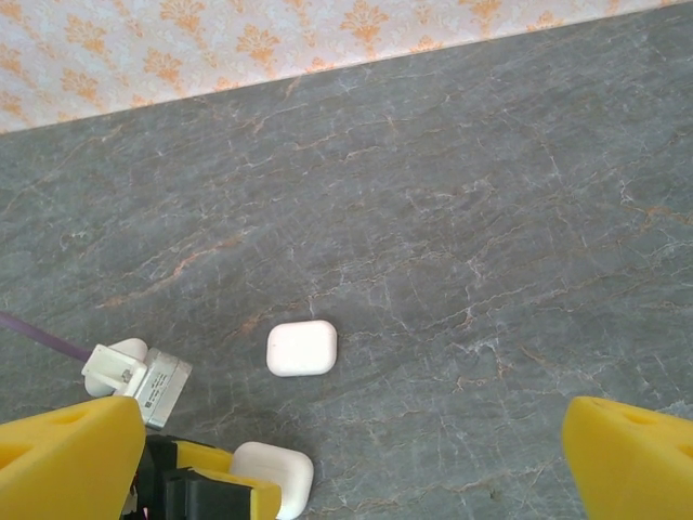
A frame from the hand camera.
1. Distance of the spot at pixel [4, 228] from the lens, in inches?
Roughly 21.8 in from the viewpoint.
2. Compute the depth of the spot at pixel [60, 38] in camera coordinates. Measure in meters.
That's 0.554 m.
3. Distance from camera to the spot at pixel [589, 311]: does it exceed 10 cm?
yes
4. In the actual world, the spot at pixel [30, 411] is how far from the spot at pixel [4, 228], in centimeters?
~28.2 cm
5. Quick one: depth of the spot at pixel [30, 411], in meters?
Somewhere near 0.404 m.
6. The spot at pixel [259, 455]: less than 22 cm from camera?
no
